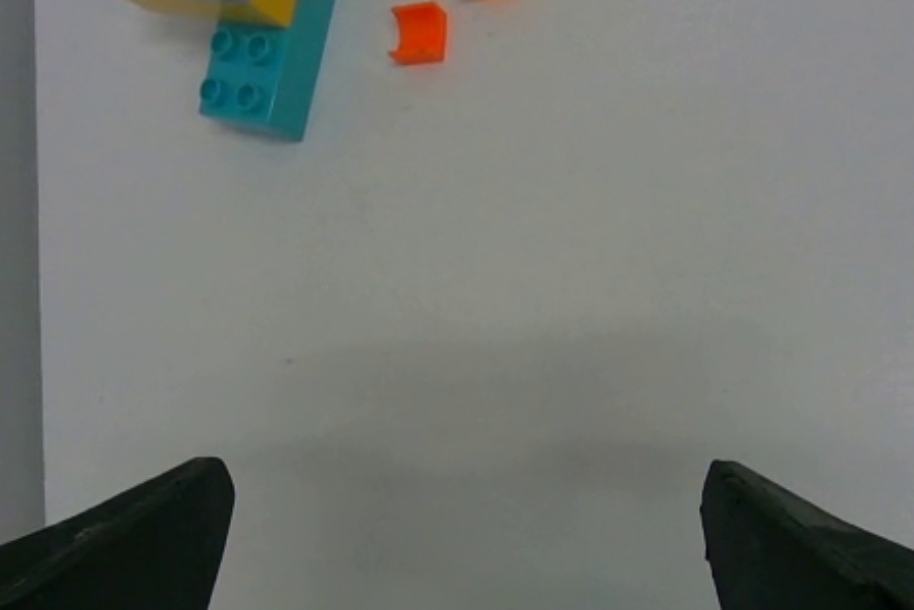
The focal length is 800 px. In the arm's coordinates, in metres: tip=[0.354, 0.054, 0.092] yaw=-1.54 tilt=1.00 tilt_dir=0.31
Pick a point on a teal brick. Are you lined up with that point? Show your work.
Teal brick: pixel (258, 86)
Spot straight below the gripper: (602, 459)
Gap right in the picture: about -0.105 m
Gap up in the picture: about 0.121 m
Picture right, in the arm's axes = (cos(yaw), sin(yaw)) = (cos(-1.54), sin(-1.54)) = (0.031, -1.000)
Picture up, in the arm's axes = (-sin(yaw), cos(yaw)) = (1.000, 0.031)
Move = gap right * picture right + gap up * picture up = -0.105 * (0.031, -1.000) + 0.121 * (1.000, 0.031) = (0.118, 0.109) m
Goal = tip + move = (0.354, 0.054) + (0.118, 0.109) = (0.472, 0.163) m
Distance to move = sqrt(0.118^2 + 0.109^2) = 0.161 m
Lined up (within 0.02 m)? 0.161 >= 0.02, so no
